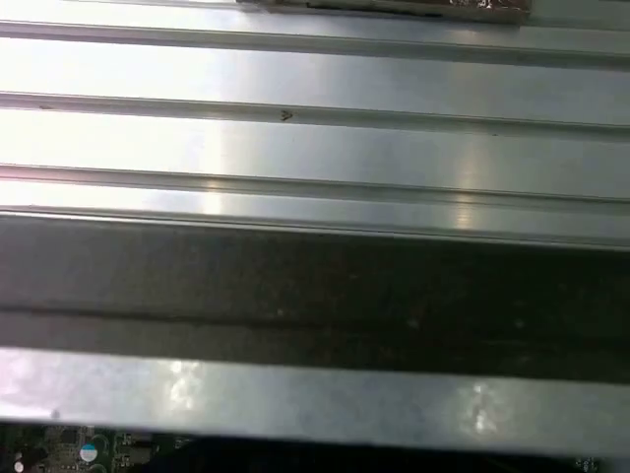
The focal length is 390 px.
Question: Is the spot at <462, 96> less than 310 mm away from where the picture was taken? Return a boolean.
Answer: True

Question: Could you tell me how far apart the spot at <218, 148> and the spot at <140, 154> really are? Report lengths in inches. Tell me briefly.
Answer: The straight-line distance between the spot at <218, 148> and the spot at <140, 154> is 1.7 in.

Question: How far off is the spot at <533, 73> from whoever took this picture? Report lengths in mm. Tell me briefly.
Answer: In camera coordinates, the spot at <533, 73> has a depth of 213 mm.

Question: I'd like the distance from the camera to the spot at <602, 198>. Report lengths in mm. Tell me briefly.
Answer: The z-distance from the camera to the spot at <602, 198> is 213 mm.

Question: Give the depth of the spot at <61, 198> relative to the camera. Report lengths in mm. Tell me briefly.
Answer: The estimated depth of the spot at <61, 198> from the camera is 215 mm.

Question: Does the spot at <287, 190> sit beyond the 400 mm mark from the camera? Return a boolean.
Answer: False

